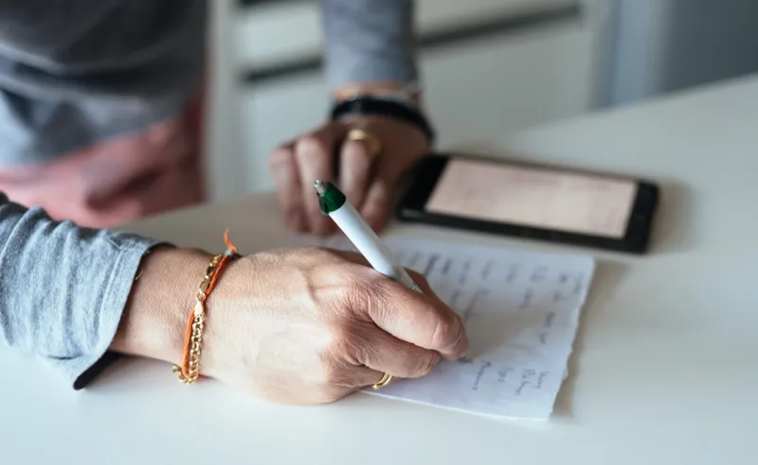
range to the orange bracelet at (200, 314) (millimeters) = 663
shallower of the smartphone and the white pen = white pen
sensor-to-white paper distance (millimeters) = 697
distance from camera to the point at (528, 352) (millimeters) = 677
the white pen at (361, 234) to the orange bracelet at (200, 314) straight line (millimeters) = 92
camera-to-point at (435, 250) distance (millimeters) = 760
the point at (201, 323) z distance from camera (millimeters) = 664
